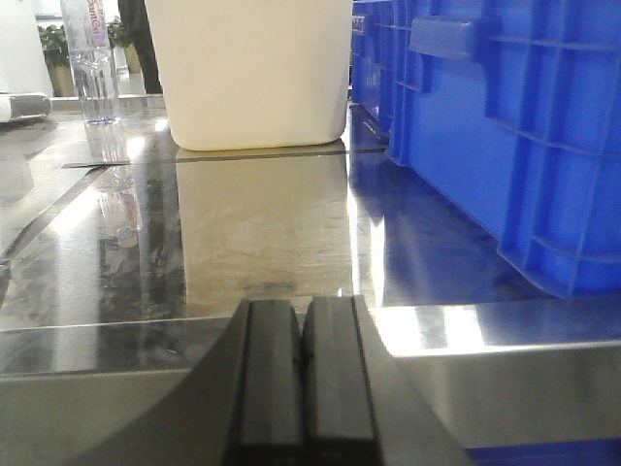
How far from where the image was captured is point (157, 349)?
218mm

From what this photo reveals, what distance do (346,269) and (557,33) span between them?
17.5 centimetres

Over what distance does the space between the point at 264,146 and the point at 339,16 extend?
0.17 metres

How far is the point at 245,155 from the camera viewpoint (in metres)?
0.56

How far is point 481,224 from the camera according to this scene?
351 mm

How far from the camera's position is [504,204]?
31.5 cm

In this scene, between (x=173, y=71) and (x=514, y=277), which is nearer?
(x=514, y=277)

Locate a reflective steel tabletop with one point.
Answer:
(263, 234)

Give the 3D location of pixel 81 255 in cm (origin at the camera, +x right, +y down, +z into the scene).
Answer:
(-15.4, 3.2, 33.9)

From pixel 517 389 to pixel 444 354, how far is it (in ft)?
0.13

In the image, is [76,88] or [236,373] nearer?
[236,373]

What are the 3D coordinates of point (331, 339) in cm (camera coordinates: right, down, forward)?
(0.6, 2.5, 9.4)

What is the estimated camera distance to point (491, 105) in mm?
308

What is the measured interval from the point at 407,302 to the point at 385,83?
388mm

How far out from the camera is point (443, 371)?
0.706ft

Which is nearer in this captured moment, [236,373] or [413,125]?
[236,373]

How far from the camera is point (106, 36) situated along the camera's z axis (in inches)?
27.11

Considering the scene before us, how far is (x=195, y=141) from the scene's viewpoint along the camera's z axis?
0.58 meters
